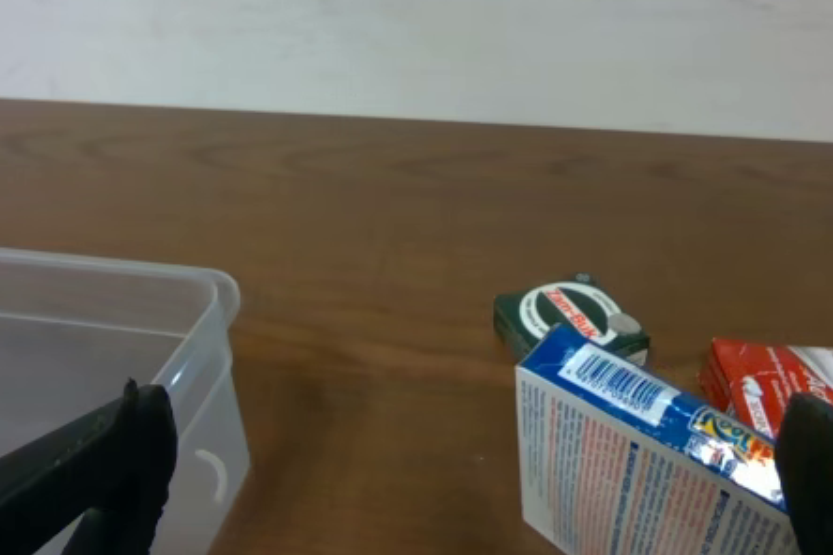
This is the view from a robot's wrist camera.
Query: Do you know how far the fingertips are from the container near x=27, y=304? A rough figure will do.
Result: 0.27 m
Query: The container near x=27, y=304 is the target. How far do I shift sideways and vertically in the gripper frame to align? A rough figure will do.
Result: 0.20 m to the left; 0.08 m down
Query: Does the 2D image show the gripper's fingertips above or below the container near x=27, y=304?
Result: below
